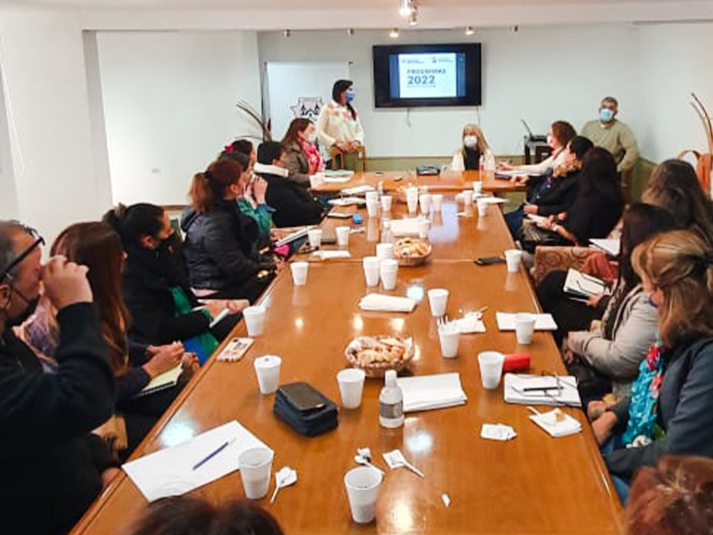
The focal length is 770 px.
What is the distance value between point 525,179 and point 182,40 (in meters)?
4.70

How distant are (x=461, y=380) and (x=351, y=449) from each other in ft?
1.60

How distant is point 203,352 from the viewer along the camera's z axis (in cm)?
327

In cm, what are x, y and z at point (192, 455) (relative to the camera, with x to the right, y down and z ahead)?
(-37, 43, 181)

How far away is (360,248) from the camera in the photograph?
13.3 ft

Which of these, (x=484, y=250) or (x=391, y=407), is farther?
(x=484, y=250)

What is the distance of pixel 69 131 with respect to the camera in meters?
6.33

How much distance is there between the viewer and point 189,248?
162 inches

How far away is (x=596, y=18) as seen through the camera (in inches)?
233

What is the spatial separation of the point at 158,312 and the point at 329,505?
1790mm

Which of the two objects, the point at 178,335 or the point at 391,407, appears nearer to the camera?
the point at 391,407

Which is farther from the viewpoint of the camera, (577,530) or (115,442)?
(115,442)

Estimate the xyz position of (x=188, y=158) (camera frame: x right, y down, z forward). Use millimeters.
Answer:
(-1968, -1284, 9262)

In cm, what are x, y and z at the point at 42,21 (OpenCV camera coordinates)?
(-238, -187, 609)

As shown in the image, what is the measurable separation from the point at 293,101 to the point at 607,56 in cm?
389

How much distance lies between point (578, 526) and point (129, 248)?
85.3 inches

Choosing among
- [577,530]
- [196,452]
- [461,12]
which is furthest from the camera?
[461,12]

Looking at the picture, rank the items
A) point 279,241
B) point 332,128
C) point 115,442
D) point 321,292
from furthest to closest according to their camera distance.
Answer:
point 332,128, point 279,241, point 321,292, point 115,442

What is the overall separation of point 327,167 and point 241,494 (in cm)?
770

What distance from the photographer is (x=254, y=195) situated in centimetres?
503

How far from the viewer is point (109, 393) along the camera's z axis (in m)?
1.82

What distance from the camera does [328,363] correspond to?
2.34 metres

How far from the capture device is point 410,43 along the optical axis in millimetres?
9391
